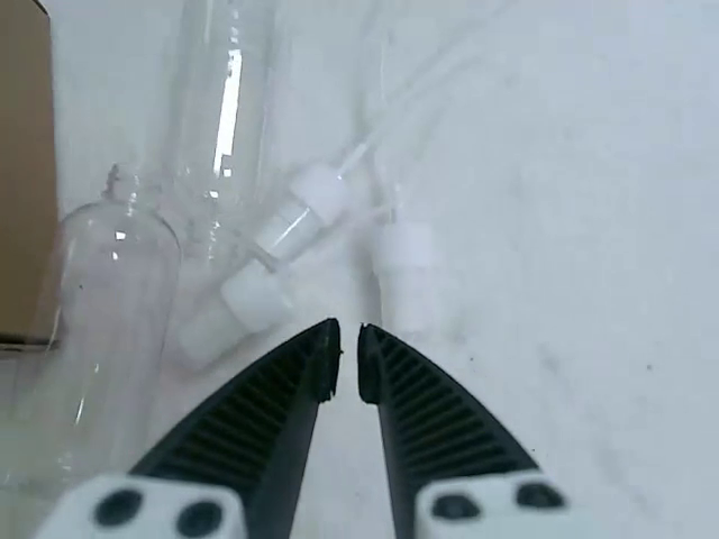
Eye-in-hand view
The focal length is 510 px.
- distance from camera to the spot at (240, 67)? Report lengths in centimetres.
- Estimated at 22.0 cm.
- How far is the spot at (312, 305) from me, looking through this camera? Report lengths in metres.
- Approximately 0.195 m.
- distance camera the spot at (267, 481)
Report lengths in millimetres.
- It's about 85 mm away.
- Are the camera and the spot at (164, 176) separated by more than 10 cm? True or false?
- True
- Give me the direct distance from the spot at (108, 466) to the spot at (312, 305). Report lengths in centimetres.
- Straight line: 9.2 cm.
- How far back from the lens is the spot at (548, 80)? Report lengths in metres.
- About 0.220 m.
